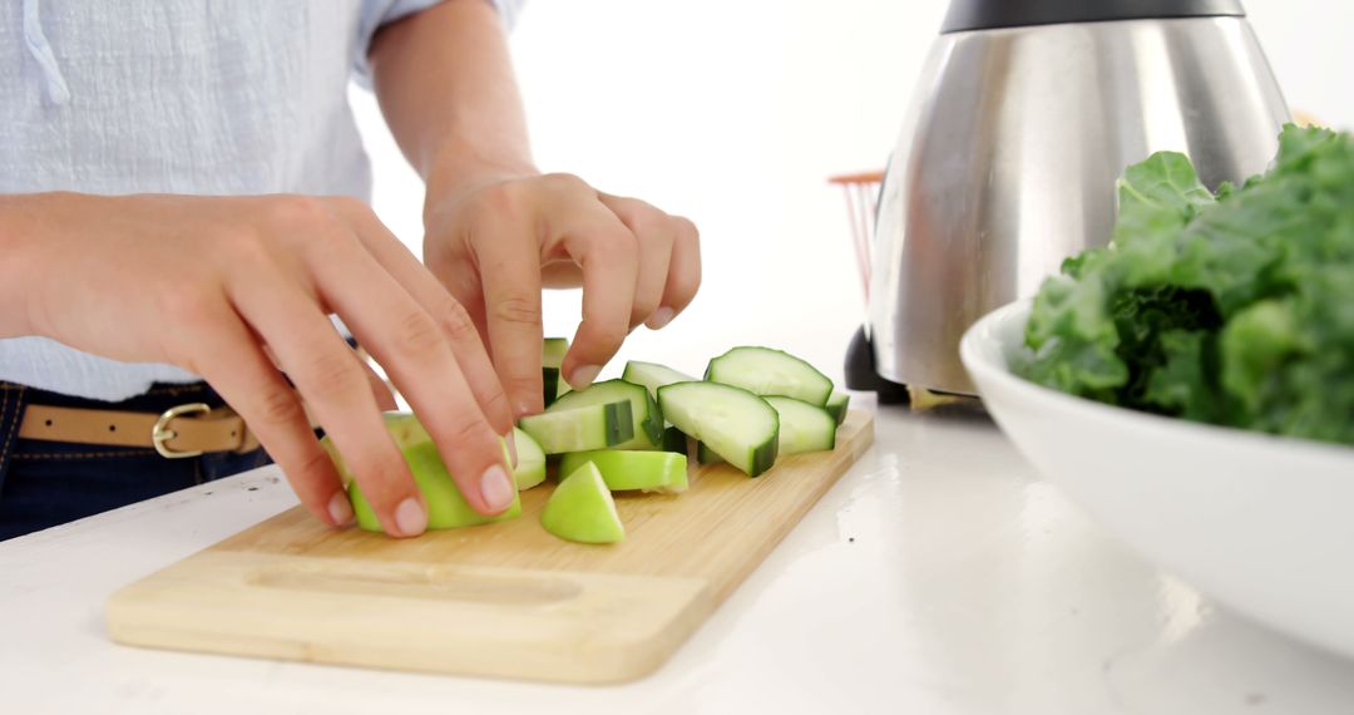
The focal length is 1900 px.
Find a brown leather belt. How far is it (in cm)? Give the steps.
Location: (144, 429)
Edges: (19, 424), (257, 440)
Apparent span = sqrt((257 - 19)^2 + (440 - 424)^2) = 239 px
Actual span: about 13.0 cm
Distance from the camera = focal length * actual span / apparent span = 1900 * 13.0 / 239 = 103.3 cm
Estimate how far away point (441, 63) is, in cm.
120.6
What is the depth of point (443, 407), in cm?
78.7
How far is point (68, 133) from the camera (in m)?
1.004
